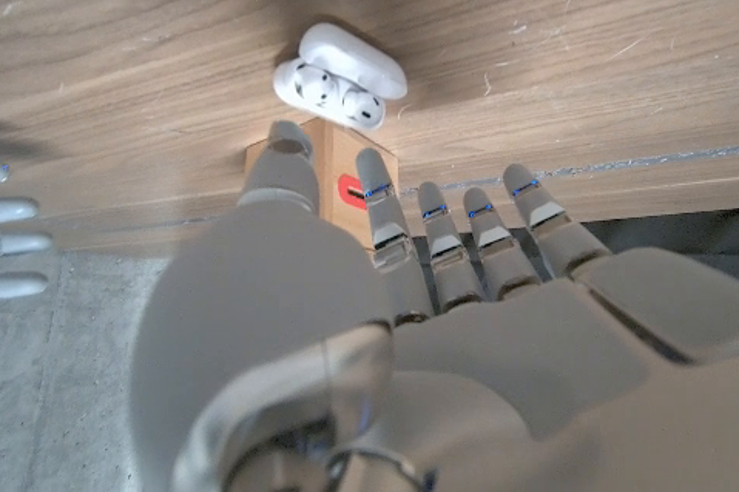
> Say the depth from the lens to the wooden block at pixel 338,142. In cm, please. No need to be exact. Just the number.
24
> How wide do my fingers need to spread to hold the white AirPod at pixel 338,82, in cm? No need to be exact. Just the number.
5
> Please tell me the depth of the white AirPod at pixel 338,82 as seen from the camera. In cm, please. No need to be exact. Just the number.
17
